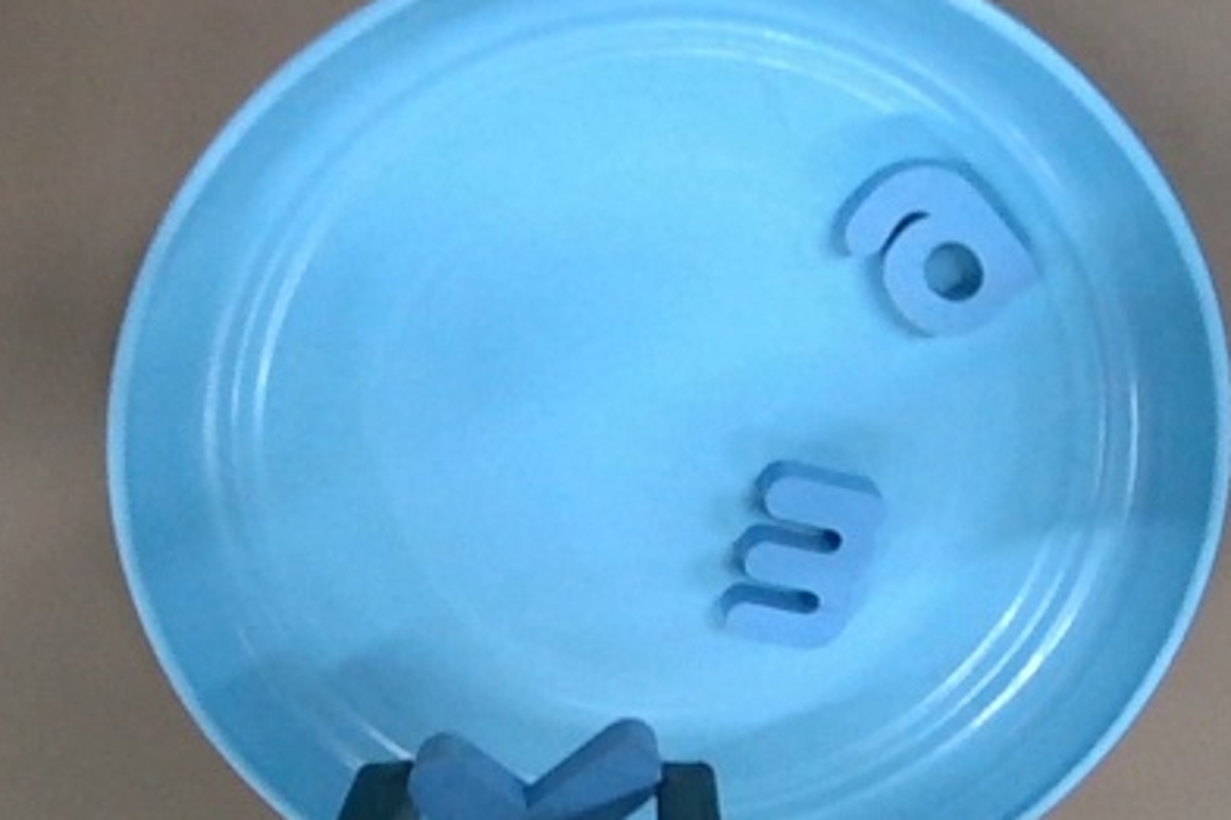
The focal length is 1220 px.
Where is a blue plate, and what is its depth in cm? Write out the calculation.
Pixel: (499, 295)
Opposite edges: (128, 325), (1226, 473)
Apparent span = sqrt((1226 - 128)^2 + (473 - 325)^2) = 1108 px
Actual span: about 19.1 cm
Distance = focal length * actual span / apparent span = 1220 * 19.1 / 1108 = 21.0 cm
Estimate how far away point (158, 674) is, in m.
0.254
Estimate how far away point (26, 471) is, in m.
0.239
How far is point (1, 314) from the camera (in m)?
0.228
